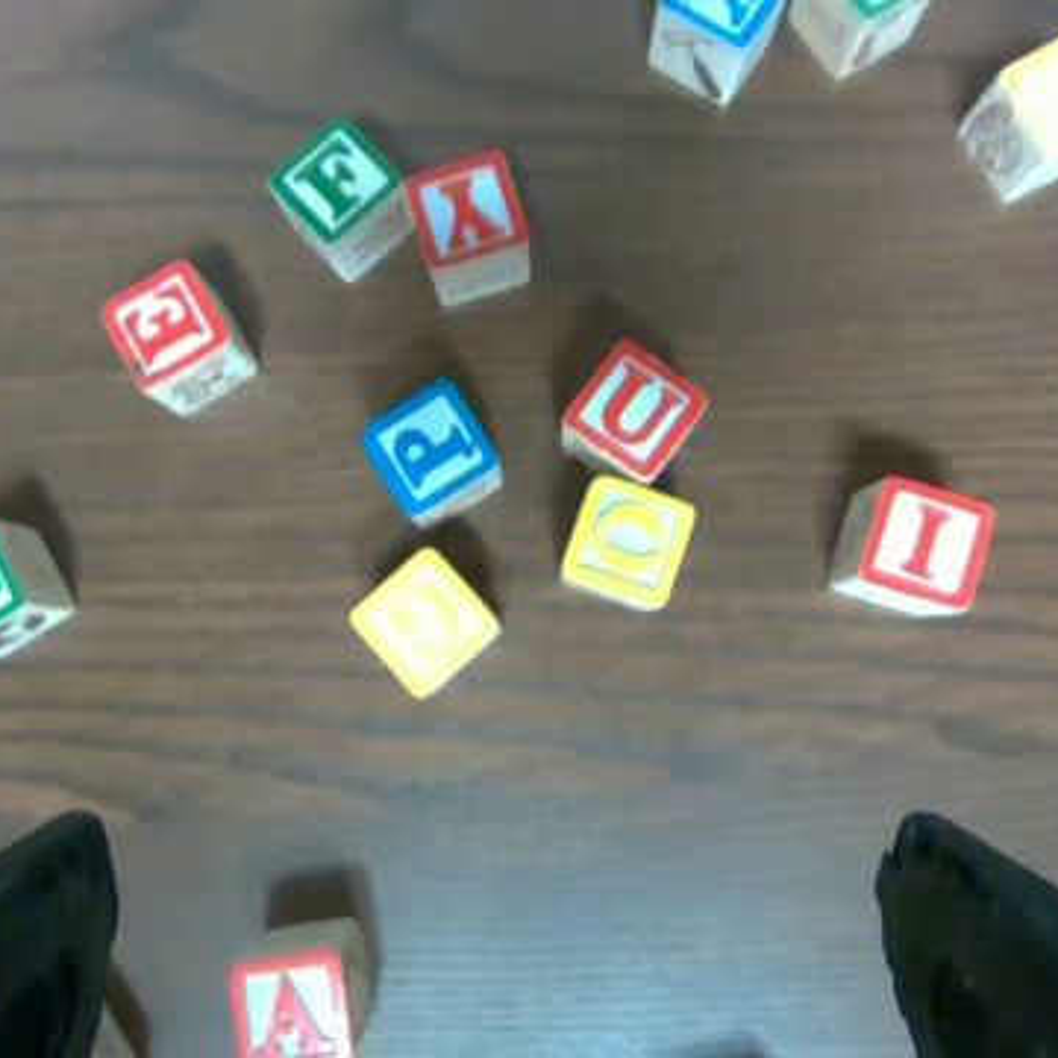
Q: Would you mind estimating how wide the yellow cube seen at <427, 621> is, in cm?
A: Looks like 3.1 cm.
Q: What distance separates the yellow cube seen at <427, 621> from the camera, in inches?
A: Looks like 10.2 in.
